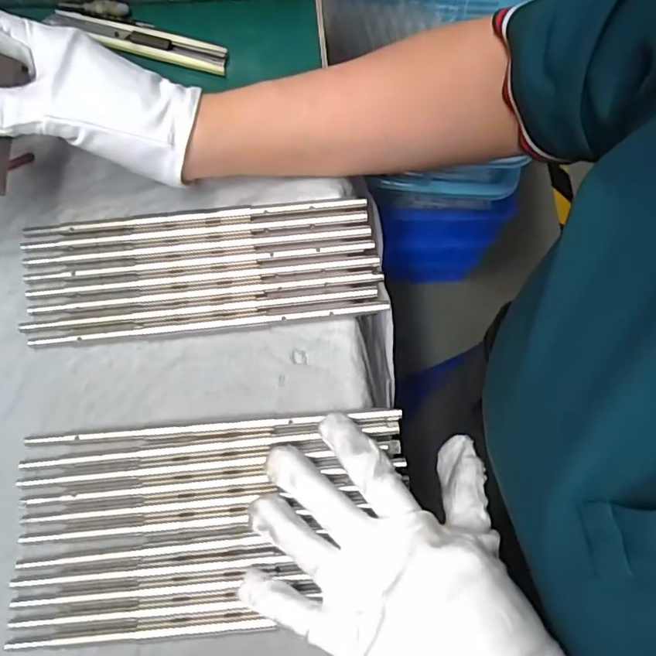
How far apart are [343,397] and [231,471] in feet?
0.250

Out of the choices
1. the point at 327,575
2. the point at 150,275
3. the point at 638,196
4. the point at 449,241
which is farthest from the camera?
the point at 449,241

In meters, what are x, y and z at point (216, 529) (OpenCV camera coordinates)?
(-0.061, 0.111, 0.300)

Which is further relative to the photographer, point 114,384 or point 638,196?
point 114,384

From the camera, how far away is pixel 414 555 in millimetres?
257

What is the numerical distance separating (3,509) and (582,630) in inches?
11.79

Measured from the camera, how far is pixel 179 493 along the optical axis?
0.304 meters

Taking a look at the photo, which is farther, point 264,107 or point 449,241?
point 449,241

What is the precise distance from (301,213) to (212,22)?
17.3cm

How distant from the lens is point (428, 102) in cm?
31.4

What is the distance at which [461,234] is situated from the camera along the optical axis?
0.856 meters

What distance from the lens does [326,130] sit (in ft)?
1.027

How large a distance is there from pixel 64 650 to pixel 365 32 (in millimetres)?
716

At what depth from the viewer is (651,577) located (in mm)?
200

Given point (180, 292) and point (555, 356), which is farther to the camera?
point (180, 292)

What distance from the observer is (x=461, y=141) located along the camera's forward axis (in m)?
0.333

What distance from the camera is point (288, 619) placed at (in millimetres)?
266

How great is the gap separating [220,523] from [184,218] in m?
0.183

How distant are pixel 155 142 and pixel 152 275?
8.1cm

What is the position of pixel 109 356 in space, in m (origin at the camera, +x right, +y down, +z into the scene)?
(-0.131, 0.017, 0.327)

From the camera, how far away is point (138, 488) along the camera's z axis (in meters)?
0.305

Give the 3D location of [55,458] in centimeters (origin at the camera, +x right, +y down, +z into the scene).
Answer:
(-15.5, 7.4, 31.0)

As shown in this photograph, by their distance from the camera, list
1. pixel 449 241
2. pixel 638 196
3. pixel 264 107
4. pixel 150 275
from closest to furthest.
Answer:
pixel 638 196, pixel 264 107, pixel 150 275, pixel 449 241
